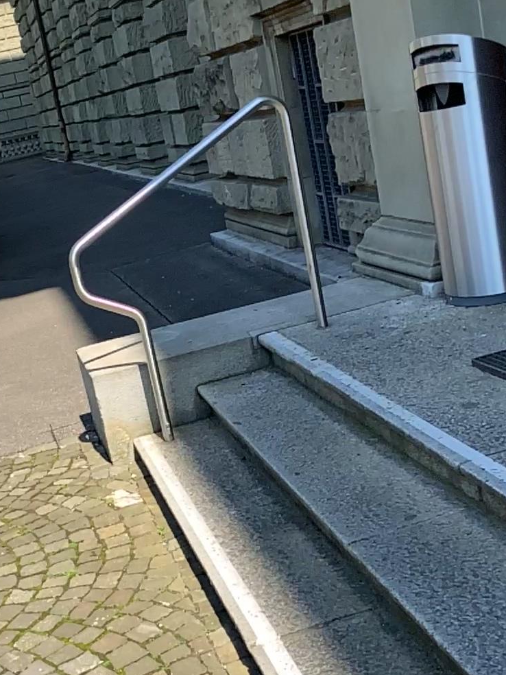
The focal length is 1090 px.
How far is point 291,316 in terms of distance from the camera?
4.97 metres

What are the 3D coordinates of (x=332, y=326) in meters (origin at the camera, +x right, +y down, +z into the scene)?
(0.33, -0.04, 4.58)

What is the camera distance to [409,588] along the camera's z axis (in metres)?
2.68

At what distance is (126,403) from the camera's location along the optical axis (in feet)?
15.4

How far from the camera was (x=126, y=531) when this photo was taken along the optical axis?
12.7ft

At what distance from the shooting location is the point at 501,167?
15.0ft

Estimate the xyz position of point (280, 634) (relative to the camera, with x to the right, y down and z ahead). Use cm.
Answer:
(7, 76, 278)

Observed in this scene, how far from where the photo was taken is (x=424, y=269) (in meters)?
4.94

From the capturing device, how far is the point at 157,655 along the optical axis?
3014mm

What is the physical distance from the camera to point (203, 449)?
166 inches

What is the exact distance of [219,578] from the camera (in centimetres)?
327

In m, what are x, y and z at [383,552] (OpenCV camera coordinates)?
(0.34, 0.56, 2.86)
